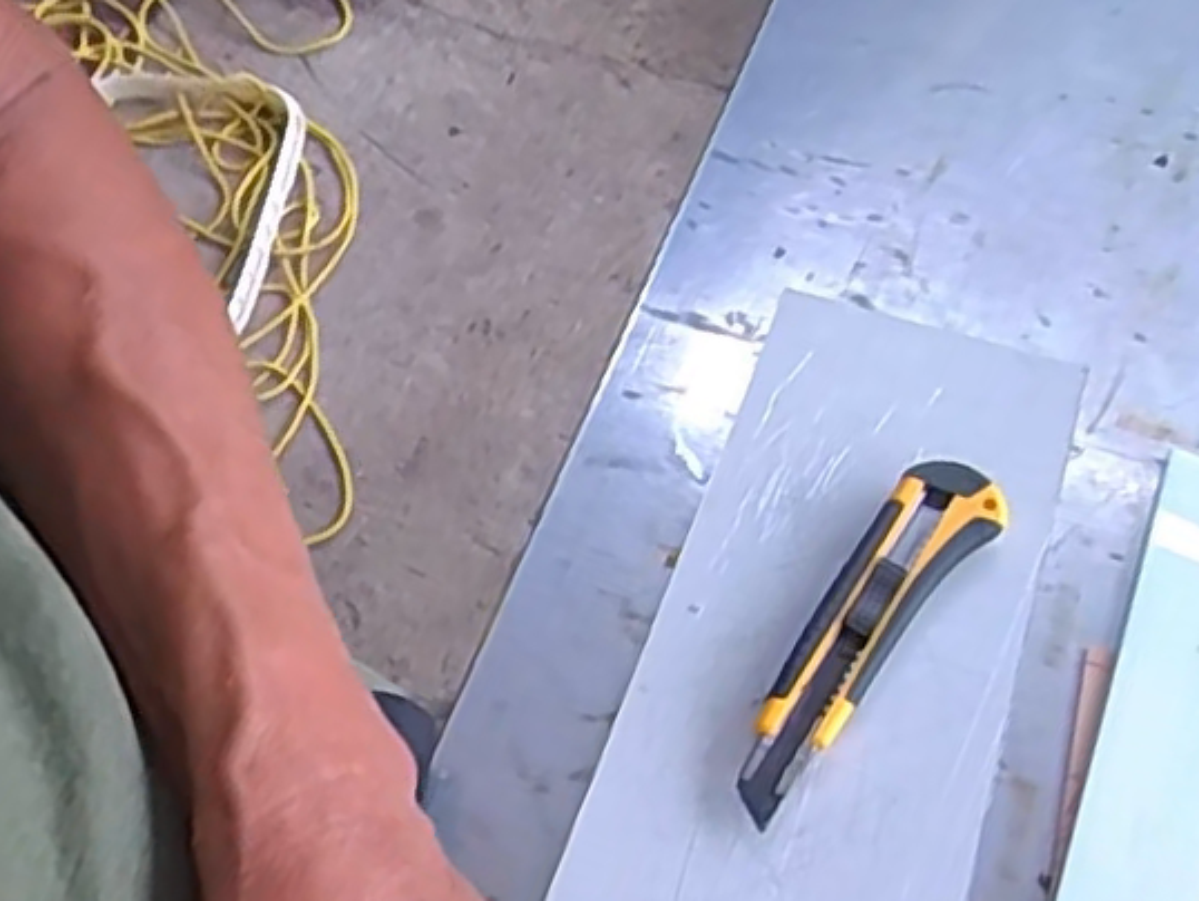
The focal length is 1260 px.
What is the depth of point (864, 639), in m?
0.469
